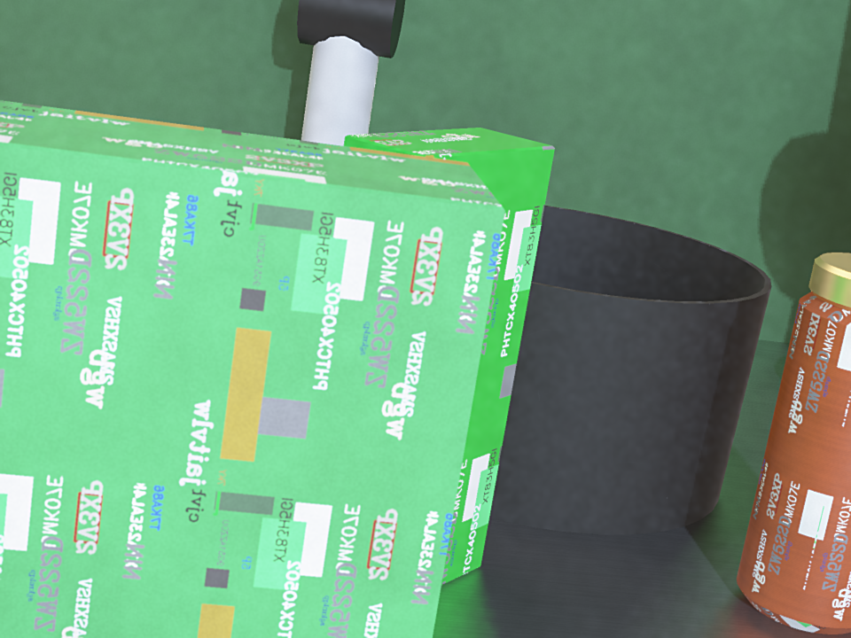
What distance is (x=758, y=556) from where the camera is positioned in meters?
0.655

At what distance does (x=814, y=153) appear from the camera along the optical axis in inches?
42.95

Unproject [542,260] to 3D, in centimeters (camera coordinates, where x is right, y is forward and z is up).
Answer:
(6.7, 87.8, 3.3)

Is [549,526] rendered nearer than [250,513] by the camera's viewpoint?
No

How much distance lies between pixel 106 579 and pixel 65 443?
0.127ft

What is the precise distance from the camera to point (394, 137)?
0.570 m

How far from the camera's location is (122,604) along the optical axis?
1.310ft

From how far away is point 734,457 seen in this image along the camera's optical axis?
2.812 feet

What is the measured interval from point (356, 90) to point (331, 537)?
22.77 inches

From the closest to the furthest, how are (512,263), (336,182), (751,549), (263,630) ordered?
(336,182) → (263,630) → (512,263) → (751,549)

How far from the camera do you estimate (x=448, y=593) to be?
24.90 inches

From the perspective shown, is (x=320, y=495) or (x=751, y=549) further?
(x=751, y=549)

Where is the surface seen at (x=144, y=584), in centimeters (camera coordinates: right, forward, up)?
(-7.3, 39.8, -6.9)

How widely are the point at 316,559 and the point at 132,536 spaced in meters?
0.048

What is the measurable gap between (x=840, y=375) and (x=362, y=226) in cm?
30.5

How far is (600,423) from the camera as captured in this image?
0.700m

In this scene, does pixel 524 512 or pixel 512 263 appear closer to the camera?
pixel 512 263

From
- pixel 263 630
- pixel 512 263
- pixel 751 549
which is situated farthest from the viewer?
pixel 751 549

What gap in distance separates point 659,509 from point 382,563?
34.7 centimetres

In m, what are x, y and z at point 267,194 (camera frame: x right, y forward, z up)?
(-0.038, 0.374, 0.030)

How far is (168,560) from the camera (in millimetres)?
397

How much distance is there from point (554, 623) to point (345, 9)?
0.443 metres

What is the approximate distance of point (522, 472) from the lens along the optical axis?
0.708 metres
